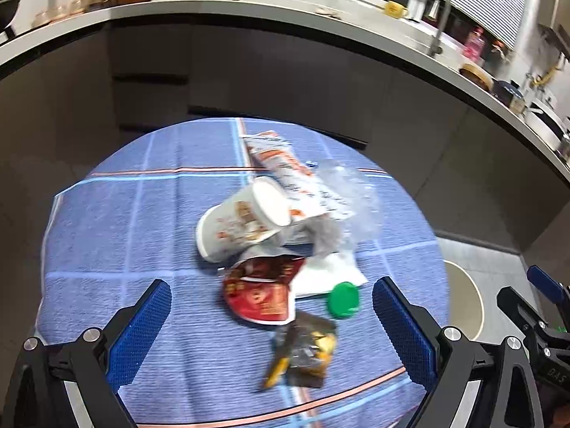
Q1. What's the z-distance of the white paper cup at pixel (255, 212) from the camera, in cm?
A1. ~22 centimeters

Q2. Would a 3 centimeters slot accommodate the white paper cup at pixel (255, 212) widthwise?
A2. no

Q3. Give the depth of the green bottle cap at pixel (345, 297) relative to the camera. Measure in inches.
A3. ~10 inches

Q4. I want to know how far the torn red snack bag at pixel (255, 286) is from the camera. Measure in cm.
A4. ~23 centimeters

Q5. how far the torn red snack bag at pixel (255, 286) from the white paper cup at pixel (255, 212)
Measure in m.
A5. ~0.07 meters

